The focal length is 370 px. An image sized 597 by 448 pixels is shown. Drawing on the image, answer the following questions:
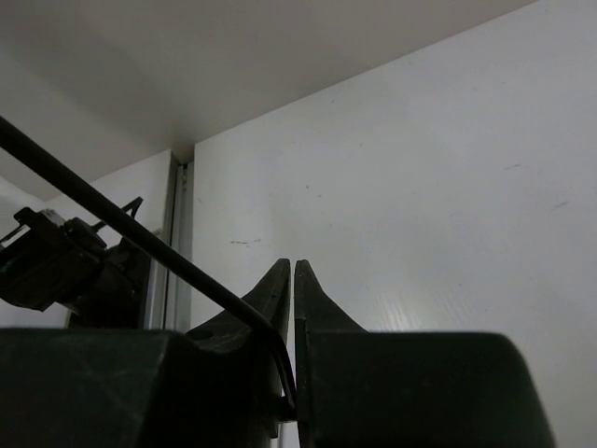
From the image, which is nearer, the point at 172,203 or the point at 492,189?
the point at 492,189

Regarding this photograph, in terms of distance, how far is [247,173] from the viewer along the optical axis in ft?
1.707

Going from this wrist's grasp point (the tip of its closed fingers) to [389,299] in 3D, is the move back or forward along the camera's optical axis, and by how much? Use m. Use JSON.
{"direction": "forward", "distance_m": 0.180}

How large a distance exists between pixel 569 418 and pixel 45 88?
692mm

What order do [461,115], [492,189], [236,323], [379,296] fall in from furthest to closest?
[461,115]
[492,189]
[379,296]
[236,323]

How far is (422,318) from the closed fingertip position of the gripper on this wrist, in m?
0.200

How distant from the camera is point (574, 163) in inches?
14.09

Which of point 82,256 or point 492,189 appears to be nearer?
point 82,256

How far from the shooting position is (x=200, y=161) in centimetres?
57.9

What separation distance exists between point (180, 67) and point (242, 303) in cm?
53.7

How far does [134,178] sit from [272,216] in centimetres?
28.9

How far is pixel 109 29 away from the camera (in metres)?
0.485

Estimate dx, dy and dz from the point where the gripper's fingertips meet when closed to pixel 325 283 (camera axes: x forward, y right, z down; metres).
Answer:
(0.213, 0.024, 0.042)

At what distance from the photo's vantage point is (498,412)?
0.096 feet

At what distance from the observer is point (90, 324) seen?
1.328 ft

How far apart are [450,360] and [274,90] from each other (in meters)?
0.602

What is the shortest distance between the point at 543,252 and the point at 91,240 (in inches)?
16.31

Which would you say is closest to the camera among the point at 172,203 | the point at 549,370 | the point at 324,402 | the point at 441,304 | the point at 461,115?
the point at 324,402

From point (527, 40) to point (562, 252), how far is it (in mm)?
362

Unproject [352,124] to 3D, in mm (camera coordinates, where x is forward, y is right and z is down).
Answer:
(515, 64, -136)

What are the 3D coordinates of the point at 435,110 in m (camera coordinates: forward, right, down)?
(0.477, 0.168, -0.145)

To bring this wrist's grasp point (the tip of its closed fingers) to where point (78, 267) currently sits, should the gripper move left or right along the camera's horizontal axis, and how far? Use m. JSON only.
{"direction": "left", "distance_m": 0.207}

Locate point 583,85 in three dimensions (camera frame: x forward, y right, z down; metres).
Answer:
(0.423, 0.323, -0.159)

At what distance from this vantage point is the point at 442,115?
0.467 metres

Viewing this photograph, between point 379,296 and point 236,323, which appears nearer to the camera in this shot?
point 236,323

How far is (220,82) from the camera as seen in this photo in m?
0.563

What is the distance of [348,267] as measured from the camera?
36.5 centimetres
